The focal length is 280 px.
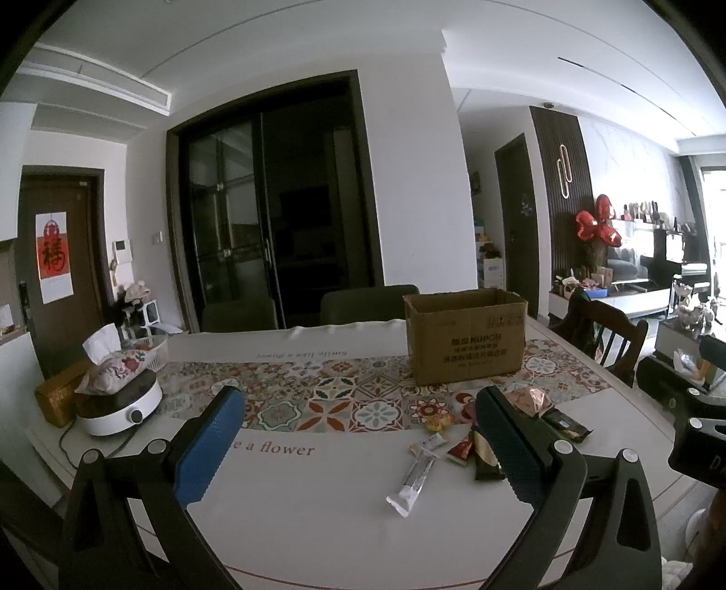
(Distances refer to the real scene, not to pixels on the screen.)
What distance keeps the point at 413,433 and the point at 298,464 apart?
0.581 ft

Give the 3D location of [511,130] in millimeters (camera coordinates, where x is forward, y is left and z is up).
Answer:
(2384, -1759, 2063)

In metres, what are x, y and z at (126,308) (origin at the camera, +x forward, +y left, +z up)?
(1.650, 1.858, -0.003)

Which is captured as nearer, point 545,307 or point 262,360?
point 262,360

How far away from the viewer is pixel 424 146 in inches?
57.21

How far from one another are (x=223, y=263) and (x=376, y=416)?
1830 mm

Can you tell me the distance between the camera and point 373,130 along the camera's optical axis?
144.6 cm

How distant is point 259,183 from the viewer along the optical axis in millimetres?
1687

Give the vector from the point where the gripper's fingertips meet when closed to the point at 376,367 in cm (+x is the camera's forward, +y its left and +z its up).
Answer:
(49.7, -4.0, -10.0)

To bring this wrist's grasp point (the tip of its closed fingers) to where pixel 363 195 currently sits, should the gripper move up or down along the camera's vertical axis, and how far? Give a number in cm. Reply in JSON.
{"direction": "up", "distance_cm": 71.8}

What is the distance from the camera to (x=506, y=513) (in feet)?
0.702

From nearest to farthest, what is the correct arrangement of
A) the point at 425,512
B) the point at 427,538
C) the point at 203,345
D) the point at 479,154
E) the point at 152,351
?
the point at 427,538, the point at 425,512, the point at 152,351, the point at 203,345, the point at 479,154

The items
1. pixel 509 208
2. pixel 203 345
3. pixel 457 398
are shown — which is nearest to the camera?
pixel 457 398

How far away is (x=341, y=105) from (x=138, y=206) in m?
1.804

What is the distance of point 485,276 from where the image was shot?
353.9cm

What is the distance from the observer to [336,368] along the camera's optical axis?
645 mm

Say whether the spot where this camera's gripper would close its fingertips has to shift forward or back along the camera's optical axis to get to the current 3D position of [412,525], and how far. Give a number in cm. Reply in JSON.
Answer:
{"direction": "forward", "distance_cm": 9.9}

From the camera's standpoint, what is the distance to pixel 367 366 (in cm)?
63.8

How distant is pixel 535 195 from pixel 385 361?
277.2cm

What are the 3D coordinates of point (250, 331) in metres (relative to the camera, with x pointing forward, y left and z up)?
(1.015, 0.418, -0.089)

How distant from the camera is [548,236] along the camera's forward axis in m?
2.239

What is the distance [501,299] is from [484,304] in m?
0.043

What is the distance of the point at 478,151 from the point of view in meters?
3.335

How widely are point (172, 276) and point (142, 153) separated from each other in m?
1.156

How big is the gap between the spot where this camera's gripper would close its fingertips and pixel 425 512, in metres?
0.236

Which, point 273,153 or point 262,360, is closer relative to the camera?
point 262,360

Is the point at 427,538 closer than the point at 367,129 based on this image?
Yes
